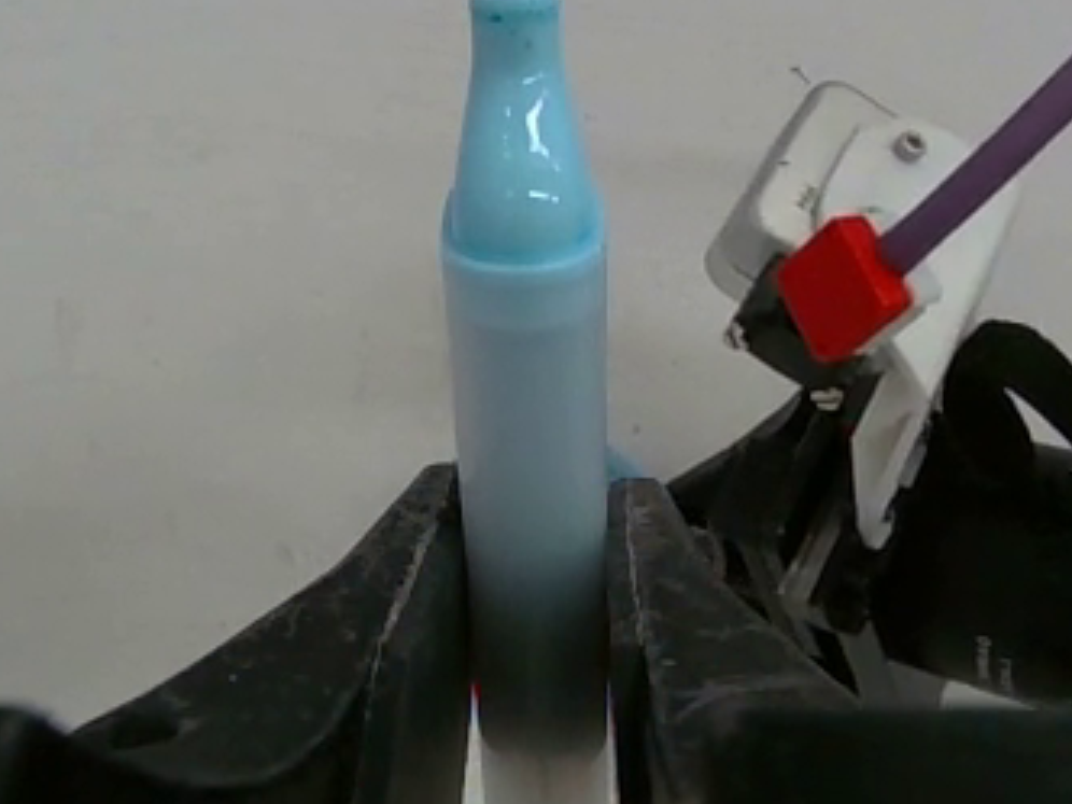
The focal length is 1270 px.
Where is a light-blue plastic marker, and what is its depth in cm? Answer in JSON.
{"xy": [527, 298], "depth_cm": 10.6}
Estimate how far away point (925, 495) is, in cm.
26.8
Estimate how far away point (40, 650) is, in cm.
32.9
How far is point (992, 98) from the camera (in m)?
0.494
